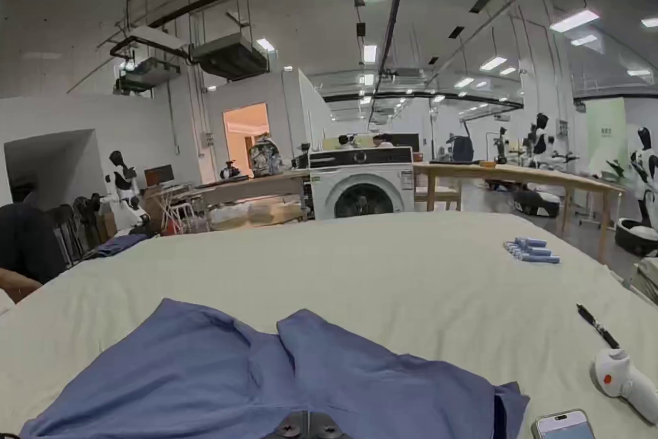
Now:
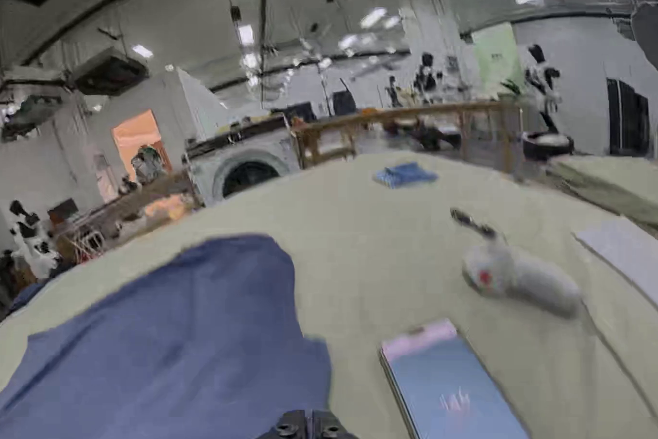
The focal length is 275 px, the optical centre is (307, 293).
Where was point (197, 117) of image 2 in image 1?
[308, 123]
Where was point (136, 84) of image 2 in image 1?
[256, 75]
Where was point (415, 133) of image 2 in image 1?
[515, 193]
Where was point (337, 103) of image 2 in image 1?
[456, 147]
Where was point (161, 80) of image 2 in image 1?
[280, 78]
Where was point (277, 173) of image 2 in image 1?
[391, 204]
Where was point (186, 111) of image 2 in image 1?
[299, 114]
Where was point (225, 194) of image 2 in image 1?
[337, 211]
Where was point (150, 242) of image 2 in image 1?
[266, 238]
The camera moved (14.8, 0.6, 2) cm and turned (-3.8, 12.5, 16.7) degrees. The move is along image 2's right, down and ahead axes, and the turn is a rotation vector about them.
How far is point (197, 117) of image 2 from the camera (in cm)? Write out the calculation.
Match in image 1: (308, 123)
Lens distortion: too large to triangulate
Estimated depth: about 539.7 cm
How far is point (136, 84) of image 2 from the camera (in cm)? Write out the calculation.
Match in image 1: (256, 75)
Lens distortion: too large to triangulate
Estimated depth: about 423.8 cm
